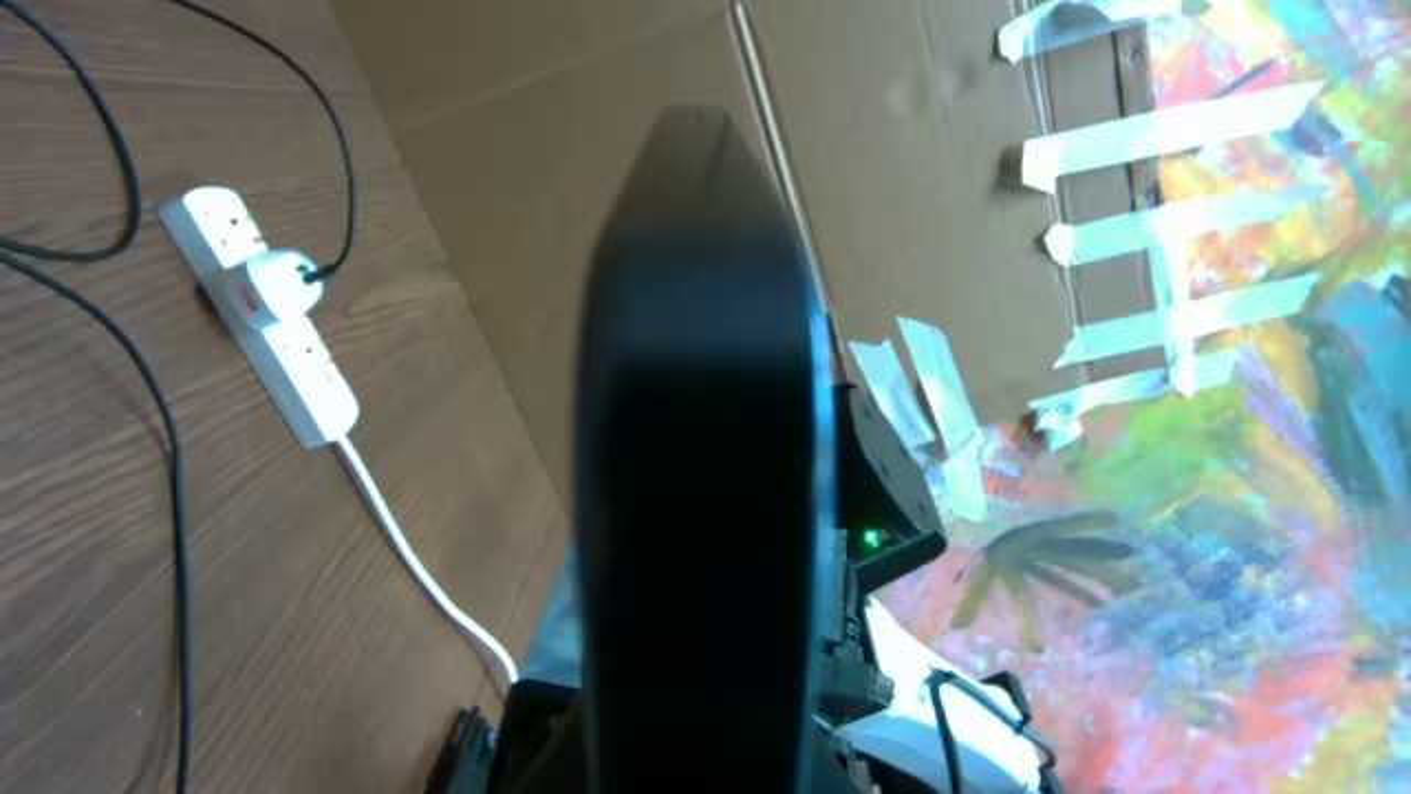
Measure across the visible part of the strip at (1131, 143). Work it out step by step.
Physical span ≈ 32.4 cm
Endpoints: (1022, 171), (1312, 98)
Span in the image = √((1312 - 1022)² + (171 - 98)²) = 299 px
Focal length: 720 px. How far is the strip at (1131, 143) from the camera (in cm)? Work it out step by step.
Depth = focal length × physical span / span in the image = 720 × 32.4 / 299 = 78.0 cm
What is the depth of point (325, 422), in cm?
57.0
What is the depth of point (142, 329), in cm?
46.2
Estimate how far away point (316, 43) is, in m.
0.768
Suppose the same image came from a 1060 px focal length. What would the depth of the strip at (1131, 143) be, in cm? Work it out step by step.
Depth = focal length × physical span / span in the image = 1060 × 32.4 / 299 = 114.9 cm
